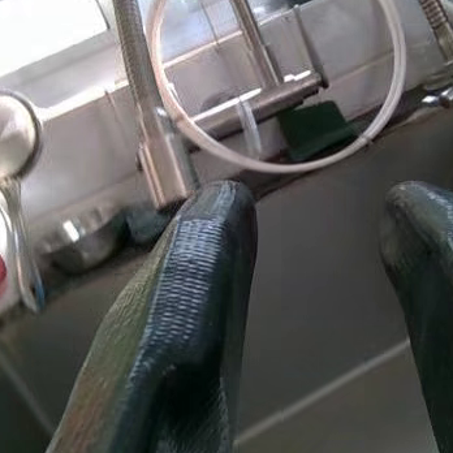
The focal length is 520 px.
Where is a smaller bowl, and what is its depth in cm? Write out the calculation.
Pixel: (86, 240)
Opposite edges: (42, 258), (125, 223)
Size in the image = √((125 − 42)² + (258 − 223)²) = 90 px
Physical size ≈ 7.8 cm
Depth = focal length × physical size / size in the image = 520 × 7.8 / 90 = 45.1 cm
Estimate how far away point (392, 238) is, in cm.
9.5
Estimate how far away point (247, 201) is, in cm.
9.5
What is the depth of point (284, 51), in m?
0.498
